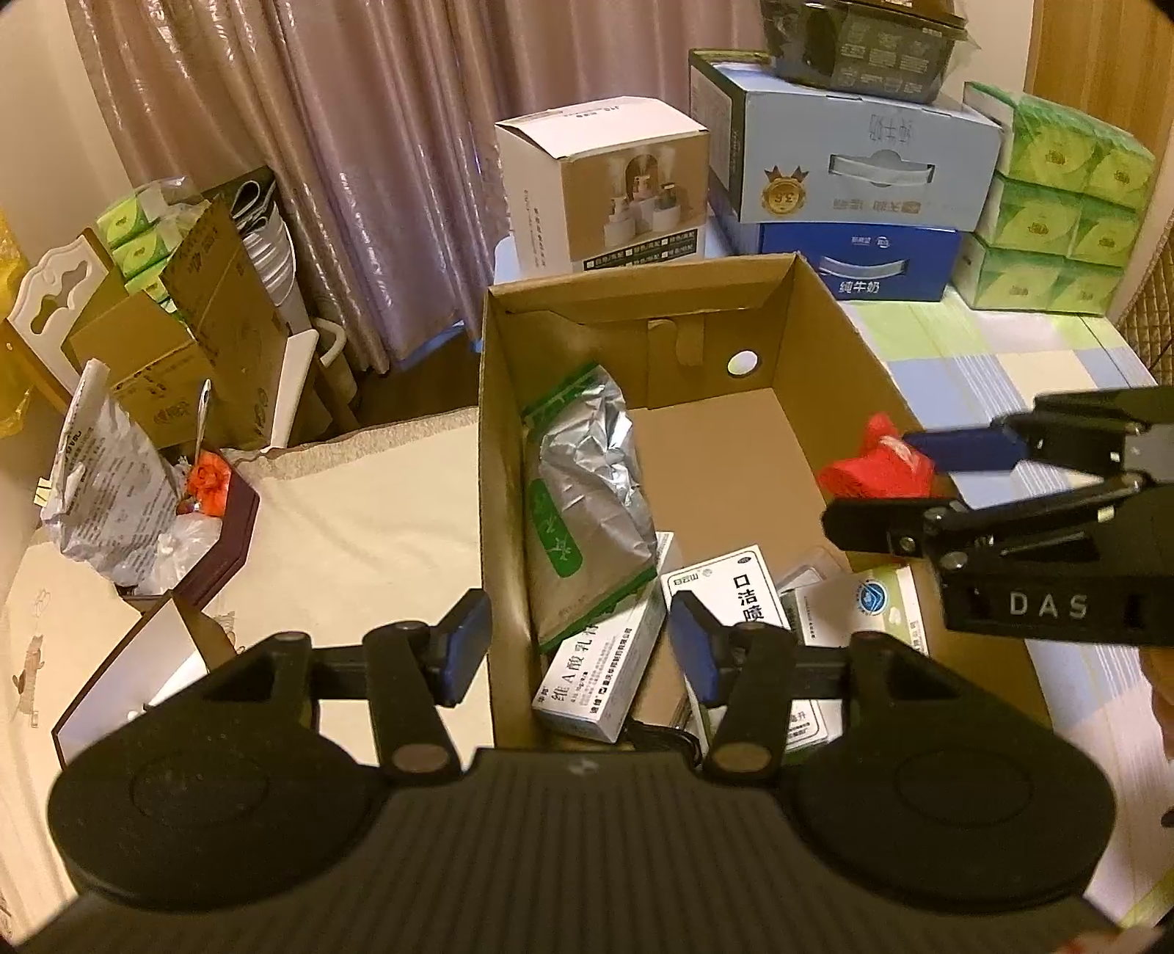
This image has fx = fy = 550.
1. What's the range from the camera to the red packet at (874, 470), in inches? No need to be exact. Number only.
7
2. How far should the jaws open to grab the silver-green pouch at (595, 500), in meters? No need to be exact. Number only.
0.07
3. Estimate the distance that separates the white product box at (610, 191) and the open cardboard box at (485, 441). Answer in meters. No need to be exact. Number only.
0.23
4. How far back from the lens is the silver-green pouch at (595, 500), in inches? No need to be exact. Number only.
12
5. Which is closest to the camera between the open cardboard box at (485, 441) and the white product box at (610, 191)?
open cardboard box
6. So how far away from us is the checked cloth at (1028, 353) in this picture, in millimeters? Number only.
439
